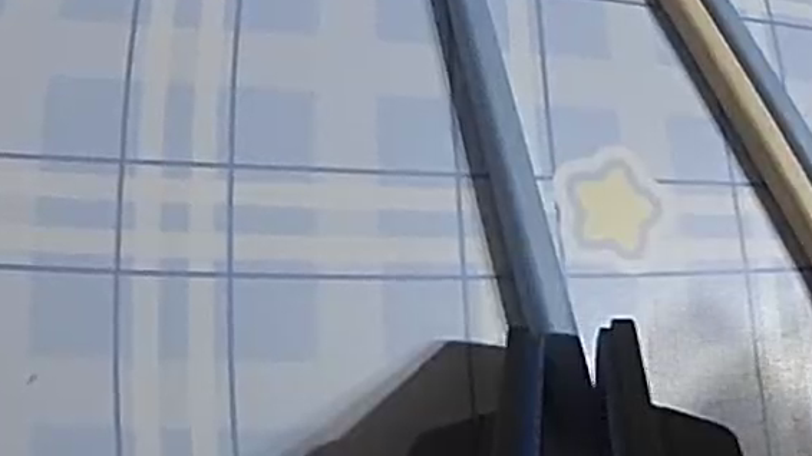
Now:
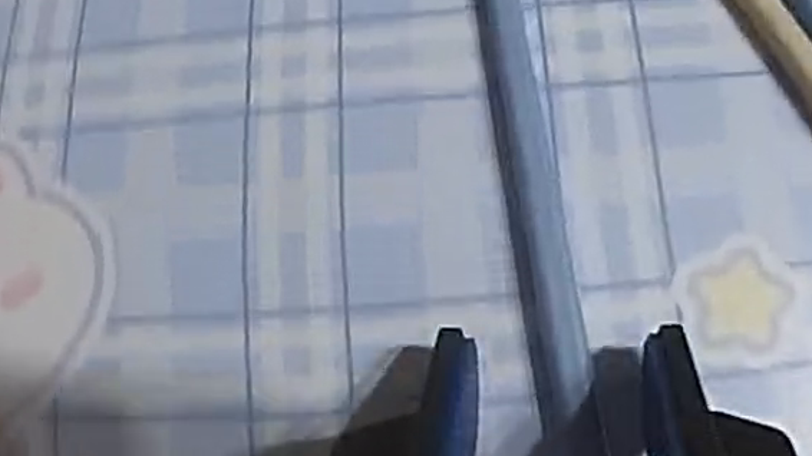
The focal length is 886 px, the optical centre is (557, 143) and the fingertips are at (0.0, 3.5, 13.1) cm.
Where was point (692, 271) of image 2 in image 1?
[570, 173]
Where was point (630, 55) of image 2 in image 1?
out of view
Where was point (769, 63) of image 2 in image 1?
out of view
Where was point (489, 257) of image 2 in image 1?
[382, 134]
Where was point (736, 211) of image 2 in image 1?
[613, 125]
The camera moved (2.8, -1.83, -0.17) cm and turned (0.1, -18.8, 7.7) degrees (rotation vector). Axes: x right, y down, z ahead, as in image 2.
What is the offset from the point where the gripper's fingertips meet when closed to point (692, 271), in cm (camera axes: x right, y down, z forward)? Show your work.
Same point in image 1: (570, 173)
Lens distortion: small
With the camera's turn undone = (570, 173) rotated by (-0.1, 18.8, -7.7) degrees = (877, 154)
Disparity in x = 877 - 692 = 185 px
Pixels from centre = 877 - 557 = 320 px
Depth = (focal length × move right - pixels from centre × move ahead) / disparity = (886 × 2.8 - 320 × (-0.17)) / 185 = (2480.8 - (-54.4)) / 185 = 2535.2 / 185 = 13.7 cm
Right of the camera = (x - centre x) × depth / focal length = (692 - 557) × 13.7 / 886 = 2.1 cm
Down from the camera = (y - centre y) × depth / focal length = (271 - 143) × 13.7 / 886 = 2.0 cm
Offset = (right, down, depth) - fingertips = (2.1, 2.0, 13.7) - (0.0, 3.5, 13.1) = (2.1, -1.5, 0.6) cm
Is that point where the fingertips would close? maybe
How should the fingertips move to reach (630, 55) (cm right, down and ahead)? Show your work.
Same point in image 1: out of view, so can't triangulate
Estimated depth ≈ 15.0 cm
Right of the camera = (x - centre x) × depth / focal length = (630 - 557) × 15.0 / 886 = 1.2 cm
Down from the camera = (y - centre y) × depth / focal length = (55 - 143) × 15.0 / 886 = -1.5 cm
Offset = (right, down, depth) - fingertips = (1.2, -1.5, 15.0) - (0.0, 3.5, 13.1) = (1.2, -5.0, 1.9) cm
Is that point where the fingertips would close? no
